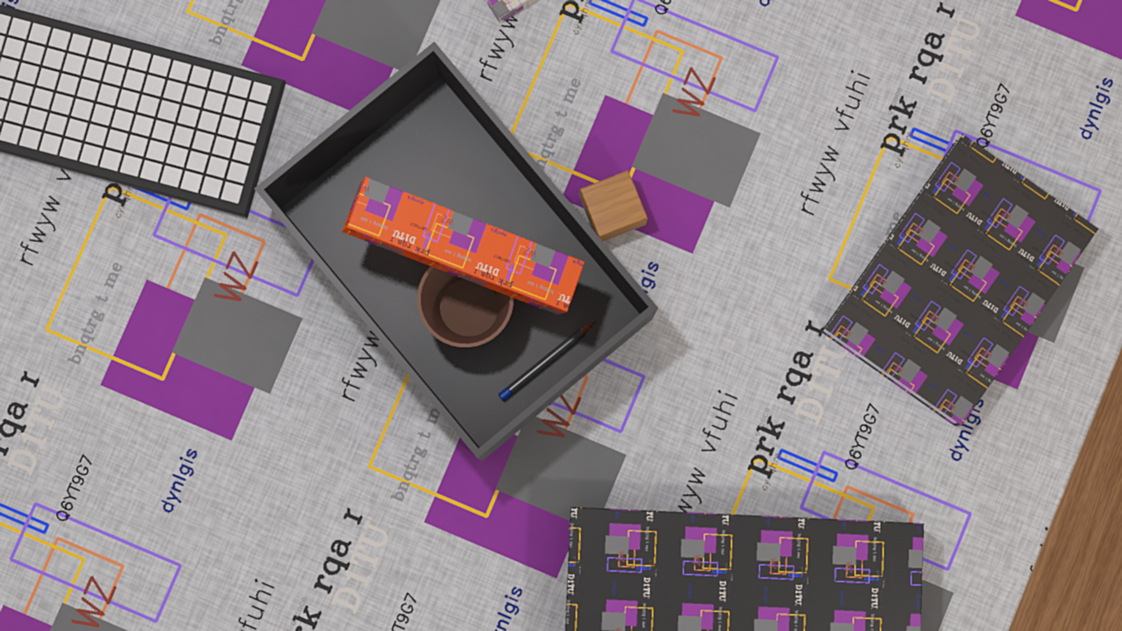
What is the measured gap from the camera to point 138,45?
6.340ft

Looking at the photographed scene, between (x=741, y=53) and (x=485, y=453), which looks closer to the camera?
(x=485, y=453)

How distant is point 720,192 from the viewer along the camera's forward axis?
193.6 centimetres

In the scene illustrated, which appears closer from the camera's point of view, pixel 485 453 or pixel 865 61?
pixel 485 453

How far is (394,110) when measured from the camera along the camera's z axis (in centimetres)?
192.0

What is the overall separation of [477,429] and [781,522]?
28.6cm

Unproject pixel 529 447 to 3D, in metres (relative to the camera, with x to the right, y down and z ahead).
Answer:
(-0.029, 0.119, 1.915)

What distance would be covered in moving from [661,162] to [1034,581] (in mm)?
1153

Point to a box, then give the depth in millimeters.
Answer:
(463,246), 1794 millimeters

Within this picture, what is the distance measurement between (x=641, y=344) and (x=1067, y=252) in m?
0.39

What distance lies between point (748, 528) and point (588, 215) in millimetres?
313

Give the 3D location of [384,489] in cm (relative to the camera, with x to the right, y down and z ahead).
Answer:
(-15.9, 15.7, 191.2)

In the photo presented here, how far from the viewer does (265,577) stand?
190.5 cm

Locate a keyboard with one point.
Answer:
[133,111]

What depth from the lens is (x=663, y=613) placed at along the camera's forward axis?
1.85 m

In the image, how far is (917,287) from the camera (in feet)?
6.22

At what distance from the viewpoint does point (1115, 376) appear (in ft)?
9.36

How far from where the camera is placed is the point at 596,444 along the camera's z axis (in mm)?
1916
